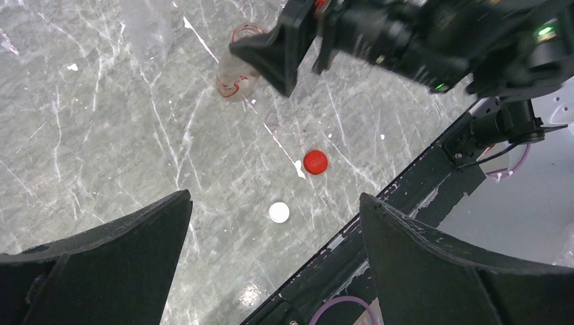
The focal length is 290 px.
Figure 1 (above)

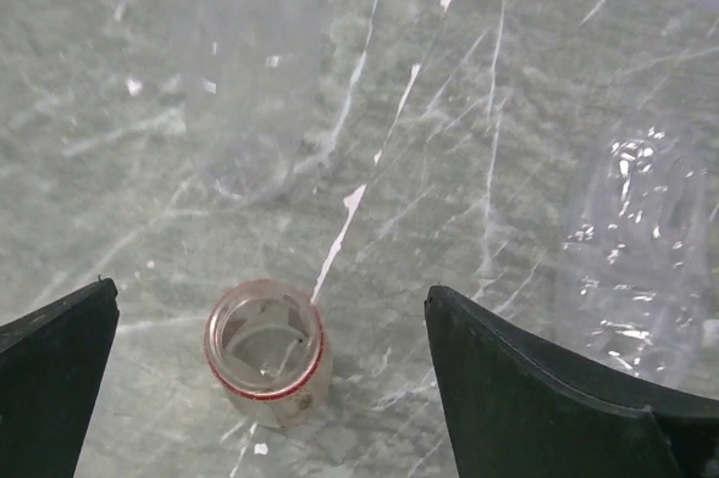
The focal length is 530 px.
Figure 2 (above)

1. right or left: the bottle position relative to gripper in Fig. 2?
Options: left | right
right
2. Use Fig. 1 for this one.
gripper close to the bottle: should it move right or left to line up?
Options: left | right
left
